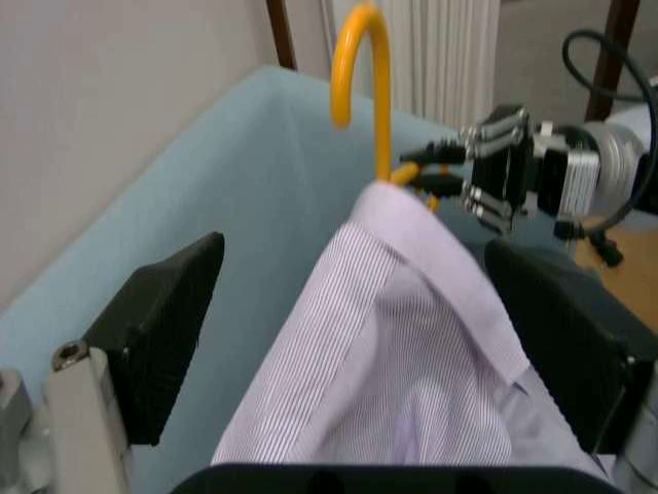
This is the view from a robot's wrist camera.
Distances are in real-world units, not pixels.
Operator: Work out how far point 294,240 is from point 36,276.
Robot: ~498 millimetres
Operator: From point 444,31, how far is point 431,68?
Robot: ~100 millimetres
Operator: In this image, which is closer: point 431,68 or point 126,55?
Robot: Point 126,55
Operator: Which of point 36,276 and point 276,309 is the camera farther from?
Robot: Point 276,309
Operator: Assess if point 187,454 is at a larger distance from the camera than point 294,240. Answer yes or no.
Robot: No
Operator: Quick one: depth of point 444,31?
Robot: ~1139 millimetres
